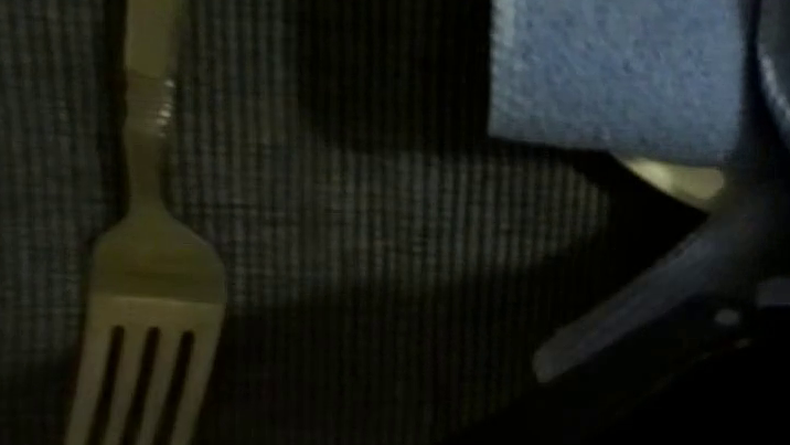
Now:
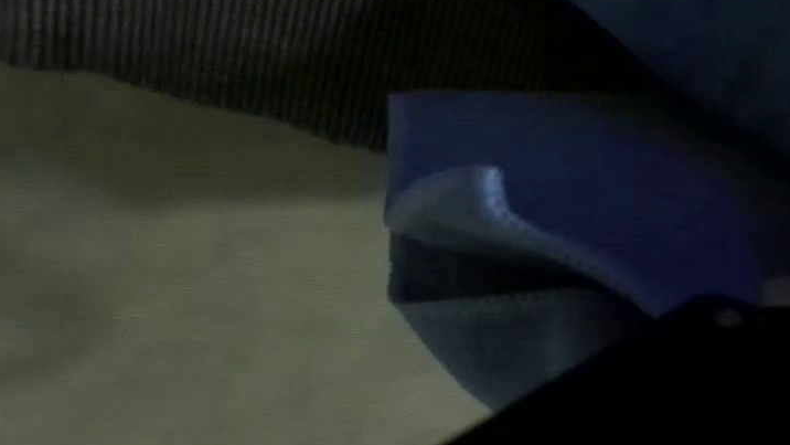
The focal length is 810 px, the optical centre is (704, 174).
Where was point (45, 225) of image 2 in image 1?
out of view
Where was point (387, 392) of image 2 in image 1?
out of view
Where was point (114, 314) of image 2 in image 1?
out of view
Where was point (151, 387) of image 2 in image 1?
out of view
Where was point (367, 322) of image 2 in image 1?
out of view
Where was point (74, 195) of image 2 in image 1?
out of view
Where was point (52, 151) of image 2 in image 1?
out of view
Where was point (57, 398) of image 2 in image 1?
out of view
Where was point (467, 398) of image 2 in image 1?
out of view
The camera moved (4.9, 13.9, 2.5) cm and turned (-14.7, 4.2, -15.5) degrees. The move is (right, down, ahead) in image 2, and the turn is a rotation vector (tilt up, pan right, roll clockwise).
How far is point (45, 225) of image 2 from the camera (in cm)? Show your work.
Same point in image 1: out of view, so can't triangulate
Depth ≈ 26.9 cm
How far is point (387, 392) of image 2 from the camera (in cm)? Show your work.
Same point in image 1: out of view, so can't triangulate
Depth ≈ 33.5 cm
